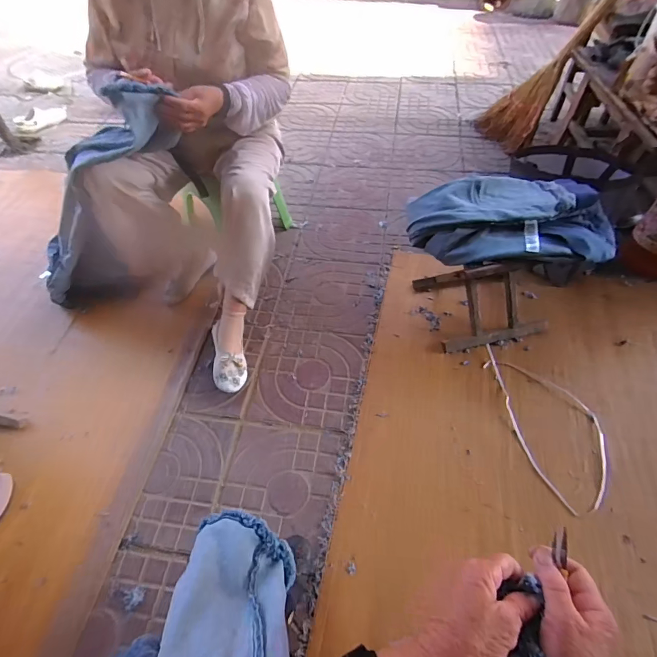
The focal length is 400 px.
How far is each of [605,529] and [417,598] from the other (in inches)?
15.73

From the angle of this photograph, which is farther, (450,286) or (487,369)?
(450,286)

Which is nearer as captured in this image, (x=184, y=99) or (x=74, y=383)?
(x=184, y=99)

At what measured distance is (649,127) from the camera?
36.55 inches

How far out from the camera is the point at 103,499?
87.3cm

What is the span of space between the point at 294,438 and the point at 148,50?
3.143ft

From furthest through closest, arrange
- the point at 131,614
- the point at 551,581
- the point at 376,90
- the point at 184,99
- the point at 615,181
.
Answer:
the point at 376,90, the point at 615,181, the point at 184,99, the point at 131,614, the point at 551,581

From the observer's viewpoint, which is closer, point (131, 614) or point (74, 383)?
point (131, 614)

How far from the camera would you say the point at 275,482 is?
884 mm

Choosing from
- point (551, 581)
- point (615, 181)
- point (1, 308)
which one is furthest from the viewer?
point (1, 308)

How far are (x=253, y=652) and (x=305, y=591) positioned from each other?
0.450 metres

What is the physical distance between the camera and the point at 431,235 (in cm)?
92.7

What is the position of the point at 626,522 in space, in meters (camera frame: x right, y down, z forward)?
(0.584, 0.381, 0.777)

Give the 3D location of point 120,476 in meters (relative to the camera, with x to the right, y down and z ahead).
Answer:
(-0.473, 0.336, 0.901)

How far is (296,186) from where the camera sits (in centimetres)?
157.3

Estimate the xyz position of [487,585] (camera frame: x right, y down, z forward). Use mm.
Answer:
(133, 214, 331)

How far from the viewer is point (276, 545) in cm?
49.5

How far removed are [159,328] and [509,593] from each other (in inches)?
43.01

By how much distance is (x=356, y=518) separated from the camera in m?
0.833

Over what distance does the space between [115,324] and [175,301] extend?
0.631ft

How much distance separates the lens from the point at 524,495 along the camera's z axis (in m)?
0.832

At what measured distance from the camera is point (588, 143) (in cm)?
119.0

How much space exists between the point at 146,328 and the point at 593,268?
131.8 centimetres
